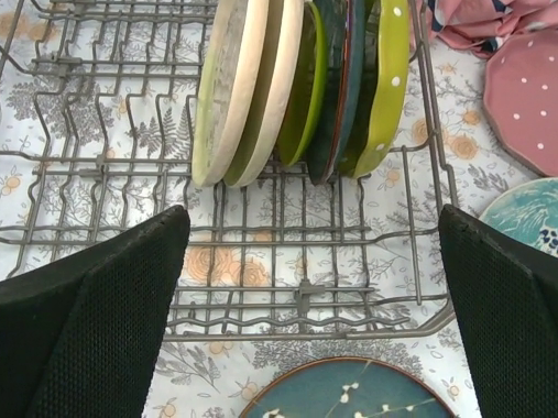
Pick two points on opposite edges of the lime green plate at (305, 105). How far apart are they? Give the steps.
Real size ≈ 12.3 cm
Opposite edges: (291, 164), (320, 17)
Apparent size = sqrt((320 - 291)^2 + (164 - 17)^2) = 150 px
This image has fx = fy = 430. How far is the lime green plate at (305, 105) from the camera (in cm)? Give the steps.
Distance = focal length * real size / apparent size = 430 * 12.3 / 150 = 35.3 cm
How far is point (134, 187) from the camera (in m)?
0.427
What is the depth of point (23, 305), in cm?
6.6
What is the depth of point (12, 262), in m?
0.397
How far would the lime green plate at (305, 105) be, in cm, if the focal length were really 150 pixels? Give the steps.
Distance = focal length * real size / apparent size = 150 * 12.3 / 150 = 12.3 cm
